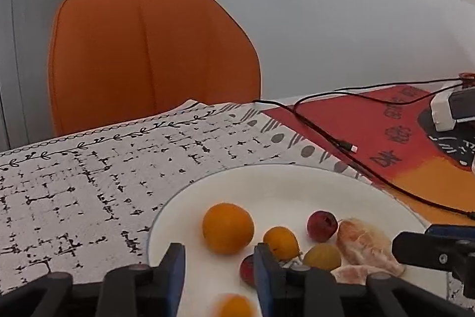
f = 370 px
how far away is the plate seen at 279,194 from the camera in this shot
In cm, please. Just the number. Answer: 31.2
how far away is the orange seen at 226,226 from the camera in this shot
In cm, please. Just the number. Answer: 25.7
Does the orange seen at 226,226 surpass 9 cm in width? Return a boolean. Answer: false
